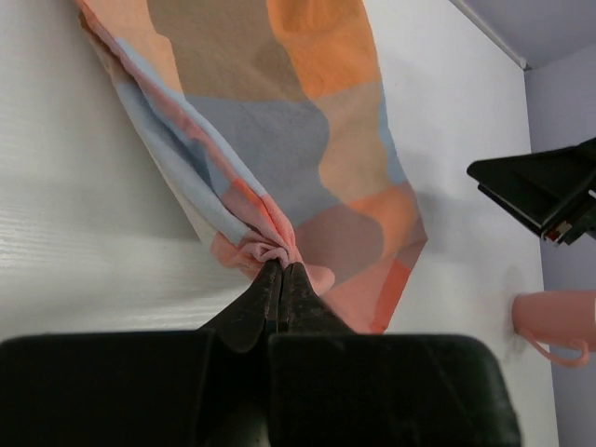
The dinner table at (x=74, y=233) vs the surface at (x=441, y=391): how much deeper into the scene is the first (centimeters)? Digits only.
Answer: 16.0
The surface at (x=390, y=277) vs the surface at (x=337, y=275): how much deeper into the scene is the first (centimeters)? Digits only.
Answer: 5.1
The surface at (x=538, y=426) vs the checkered cloth at (x=279, y=121): how much deeper into the scene is the first (centimeters)? Digits only.
Answer: 27.5
